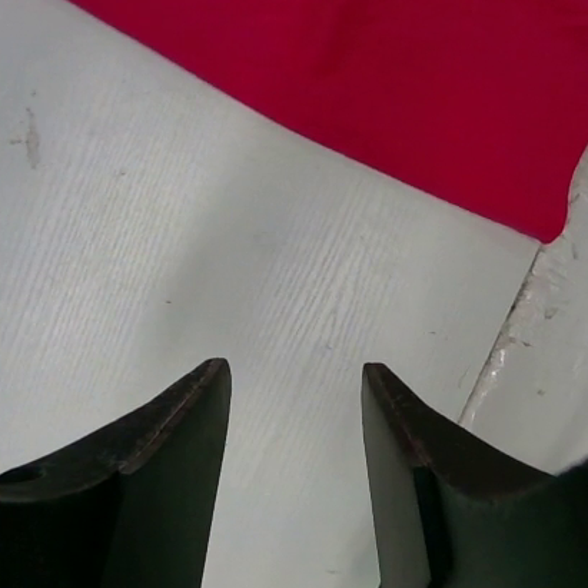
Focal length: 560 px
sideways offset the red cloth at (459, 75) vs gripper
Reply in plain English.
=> To be in line with the red cloth at (459, 75), the fingertips should slide 87mm to the right.
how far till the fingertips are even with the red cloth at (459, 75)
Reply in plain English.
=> Along the gripper's pointing direction, the red cloth at (459, 75) lies ahead of the fingertips by 223mm.
